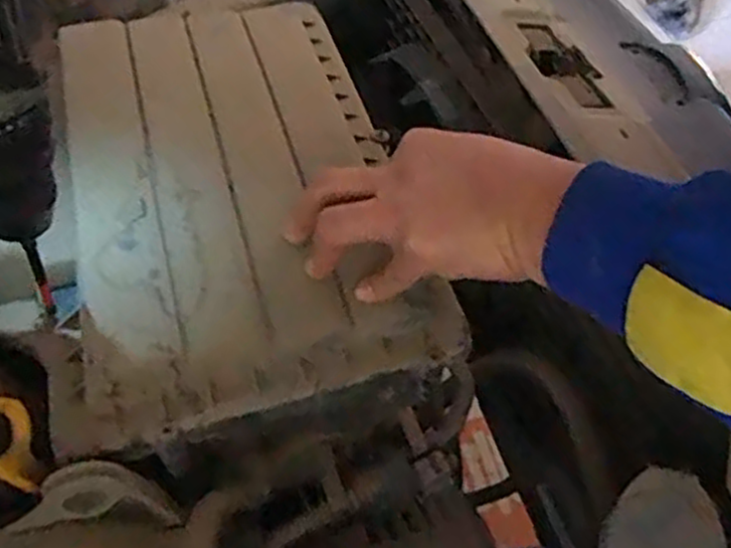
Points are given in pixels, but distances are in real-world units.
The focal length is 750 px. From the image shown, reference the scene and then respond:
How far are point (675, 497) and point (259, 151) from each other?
1.016ft

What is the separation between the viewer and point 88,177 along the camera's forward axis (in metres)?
0.441

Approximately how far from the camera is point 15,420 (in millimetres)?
369

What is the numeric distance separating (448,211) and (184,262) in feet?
0.487

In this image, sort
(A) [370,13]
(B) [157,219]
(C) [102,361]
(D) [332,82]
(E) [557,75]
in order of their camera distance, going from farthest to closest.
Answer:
(A) [370,13] > (E) [557,75] > (D) [332,82] > (B) [157,219] > (C) [102,361]

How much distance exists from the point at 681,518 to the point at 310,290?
225mm

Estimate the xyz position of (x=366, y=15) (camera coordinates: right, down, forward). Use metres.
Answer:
(0.002, -0.326, 0.911)

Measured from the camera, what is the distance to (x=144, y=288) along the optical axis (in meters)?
0.393

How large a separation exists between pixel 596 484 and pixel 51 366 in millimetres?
424

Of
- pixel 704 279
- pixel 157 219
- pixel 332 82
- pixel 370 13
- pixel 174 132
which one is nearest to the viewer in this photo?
pixel 704 279

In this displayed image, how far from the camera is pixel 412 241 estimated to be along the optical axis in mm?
351

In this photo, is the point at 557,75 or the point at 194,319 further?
the point at 557,75

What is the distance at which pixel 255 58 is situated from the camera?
0.543 metres

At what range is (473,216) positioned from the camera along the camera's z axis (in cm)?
35.1

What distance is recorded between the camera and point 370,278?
1.316 feet

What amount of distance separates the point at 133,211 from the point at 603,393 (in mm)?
422

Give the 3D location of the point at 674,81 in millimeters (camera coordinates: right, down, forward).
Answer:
(278, -174, 647)

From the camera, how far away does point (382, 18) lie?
2.999 feet

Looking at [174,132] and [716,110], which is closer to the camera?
[174,132]

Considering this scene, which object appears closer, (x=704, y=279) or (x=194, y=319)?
(x=704, y=279)

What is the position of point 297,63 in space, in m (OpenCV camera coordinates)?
(-0.050, -0.158, 0.547)

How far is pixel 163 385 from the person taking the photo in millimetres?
379

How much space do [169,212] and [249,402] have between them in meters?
0.118
